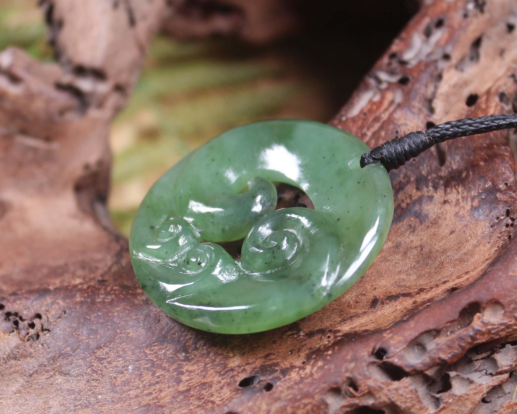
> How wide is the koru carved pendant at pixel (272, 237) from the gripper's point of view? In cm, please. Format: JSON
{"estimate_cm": 4.0}
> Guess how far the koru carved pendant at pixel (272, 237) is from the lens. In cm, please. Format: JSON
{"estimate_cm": 10.3}
